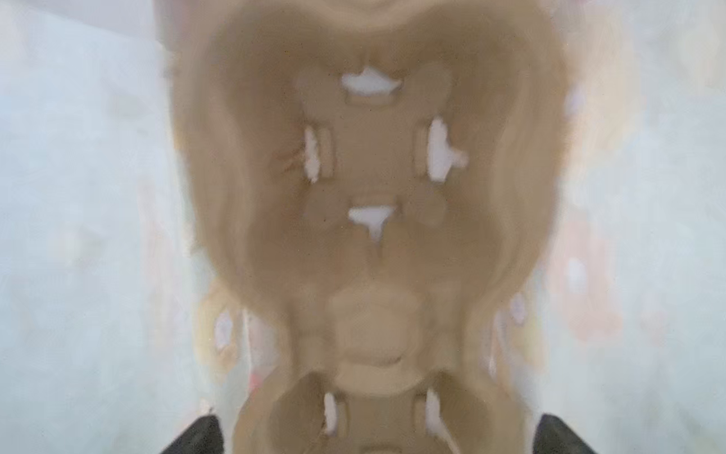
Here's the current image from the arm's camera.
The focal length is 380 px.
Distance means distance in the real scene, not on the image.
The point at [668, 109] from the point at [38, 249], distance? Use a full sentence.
distance from the point at [668, 109] to the point at [38, 249] is roughly 272 mm

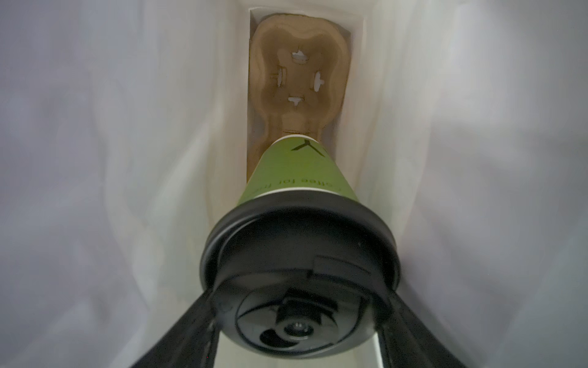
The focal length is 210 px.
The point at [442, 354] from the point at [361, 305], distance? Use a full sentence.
distance from the point at [442, 354] to the point at [361, 305] is roughly 23 mm

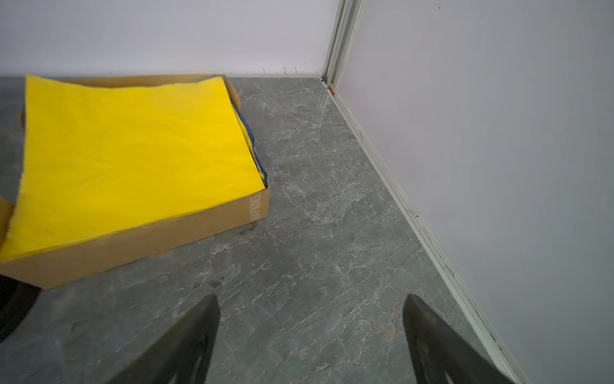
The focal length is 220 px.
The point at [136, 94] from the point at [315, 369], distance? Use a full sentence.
distance from the point at [136, 94] to the point at [315, 369] is roughly 350 mm

